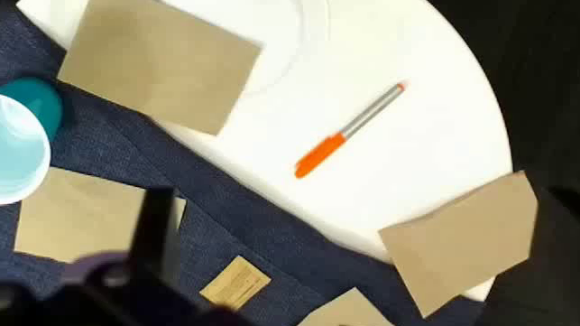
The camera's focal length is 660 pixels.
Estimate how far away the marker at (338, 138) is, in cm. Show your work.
Real span ≈ 13.6 cm
Endpoints: (295, 174), (404, 86)
Span in the image = sqrt((404 - 295)^2 + (174 - 86)^2) = 140 px
Depth = focal length * real span / span in the image = 660 * 13.6 / 140 = 64.1 cm
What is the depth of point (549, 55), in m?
1.35
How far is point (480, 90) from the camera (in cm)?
63.9
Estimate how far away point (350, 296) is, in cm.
70.7
